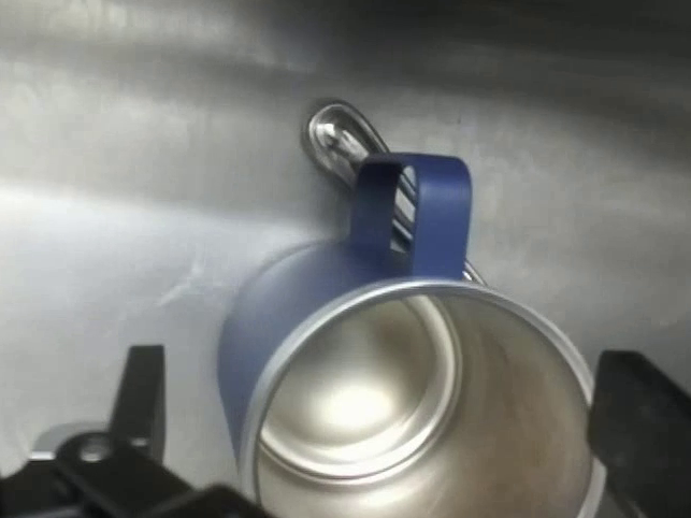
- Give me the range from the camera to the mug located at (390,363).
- ~28.6cm
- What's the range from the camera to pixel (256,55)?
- ~26.3cm
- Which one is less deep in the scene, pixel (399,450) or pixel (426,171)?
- Pixel (426,171)
